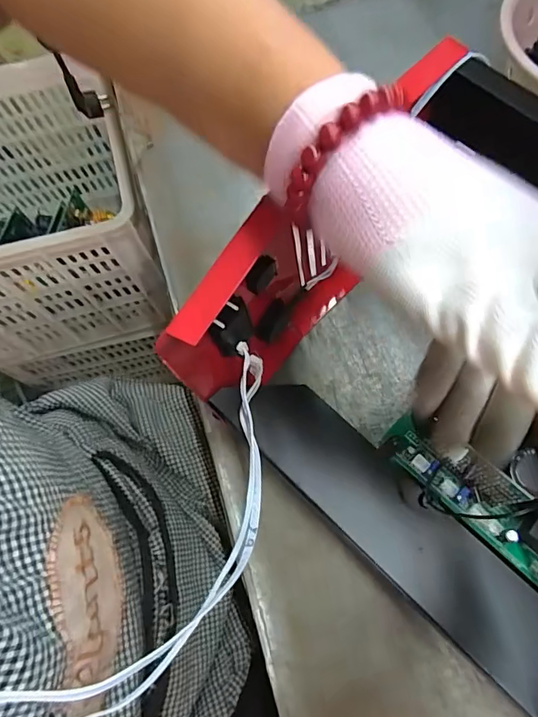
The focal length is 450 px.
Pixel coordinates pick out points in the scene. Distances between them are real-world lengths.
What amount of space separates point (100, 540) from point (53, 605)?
0.218ft

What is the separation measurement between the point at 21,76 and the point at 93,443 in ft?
2.301

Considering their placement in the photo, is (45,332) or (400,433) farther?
(45,332)

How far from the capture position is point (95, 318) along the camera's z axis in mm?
874

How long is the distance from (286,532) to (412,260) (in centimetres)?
23.4

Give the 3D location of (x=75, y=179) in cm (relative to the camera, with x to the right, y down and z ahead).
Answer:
(-38.2, -36.1, 99.5)

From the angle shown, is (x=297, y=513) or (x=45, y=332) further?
(x=45, y=332)

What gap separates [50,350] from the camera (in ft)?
3.035

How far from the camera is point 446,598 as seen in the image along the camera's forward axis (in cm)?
29.4

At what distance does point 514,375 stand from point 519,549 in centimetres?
18.0

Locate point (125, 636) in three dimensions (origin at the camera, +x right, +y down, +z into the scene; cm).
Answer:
(-8.4, 17.0, 28.0)

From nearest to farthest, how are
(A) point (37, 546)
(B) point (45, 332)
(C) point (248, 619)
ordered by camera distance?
(A) point (37, 546)
(C) point (248, 619)
(B) point (45, 332)

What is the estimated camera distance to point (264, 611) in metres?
0.291

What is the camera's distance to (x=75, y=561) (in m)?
0.235

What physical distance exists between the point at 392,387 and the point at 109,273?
57.1 centimetres

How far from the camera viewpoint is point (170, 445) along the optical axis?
1.418 ft

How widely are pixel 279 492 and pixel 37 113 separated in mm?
847

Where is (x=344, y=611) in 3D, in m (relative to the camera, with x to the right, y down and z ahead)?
(0.052, 0.168, 0.285)

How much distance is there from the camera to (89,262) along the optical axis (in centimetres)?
73.3

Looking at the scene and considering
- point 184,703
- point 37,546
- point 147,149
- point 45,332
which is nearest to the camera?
point 37,546

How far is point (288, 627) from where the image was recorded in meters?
0.285

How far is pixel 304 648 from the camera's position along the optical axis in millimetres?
281

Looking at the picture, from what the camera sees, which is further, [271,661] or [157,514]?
[157,514]
